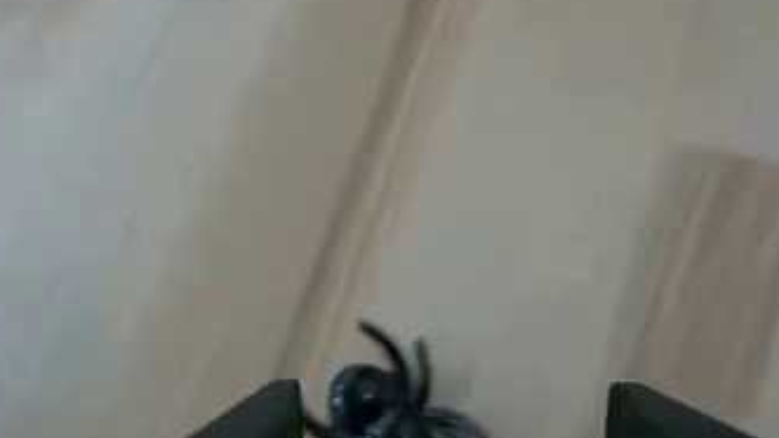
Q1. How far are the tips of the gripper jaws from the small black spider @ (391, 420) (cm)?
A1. 2.5

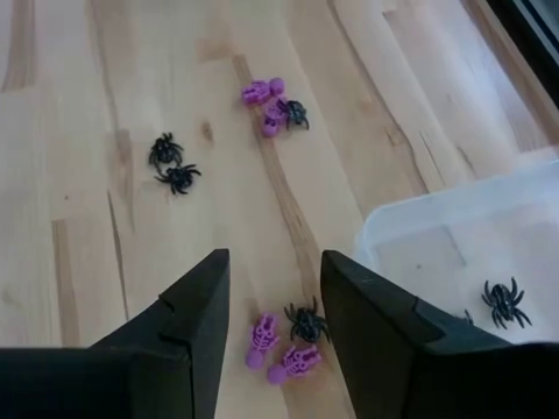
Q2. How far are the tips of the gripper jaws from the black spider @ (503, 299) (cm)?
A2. 21.1

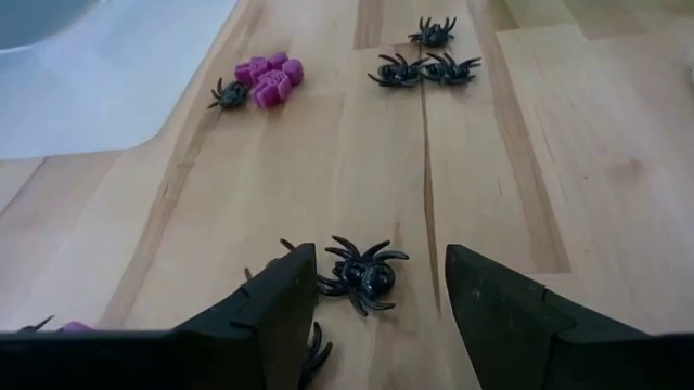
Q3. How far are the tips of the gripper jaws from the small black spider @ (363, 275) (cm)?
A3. 1.8

